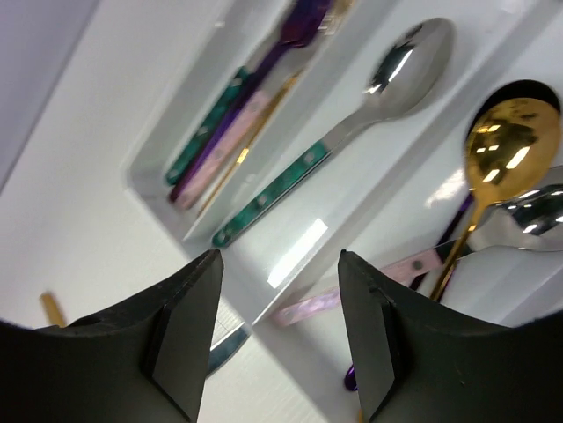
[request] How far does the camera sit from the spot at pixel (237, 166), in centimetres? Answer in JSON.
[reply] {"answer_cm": 25.7}
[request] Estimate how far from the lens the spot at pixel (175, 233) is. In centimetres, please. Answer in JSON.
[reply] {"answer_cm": 25.9}
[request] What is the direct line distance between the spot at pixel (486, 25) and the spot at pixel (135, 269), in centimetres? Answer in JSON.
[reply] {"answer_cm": 32.8}
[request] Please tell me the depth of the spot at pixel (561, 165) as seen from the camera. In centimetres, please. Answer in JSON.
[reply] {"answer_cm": 18.3}
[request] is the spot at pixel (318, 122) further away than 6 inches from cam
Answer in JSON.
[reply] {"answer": true}
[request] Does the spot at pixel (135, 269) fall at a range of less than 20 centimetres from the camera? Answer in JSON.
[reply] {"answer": false}
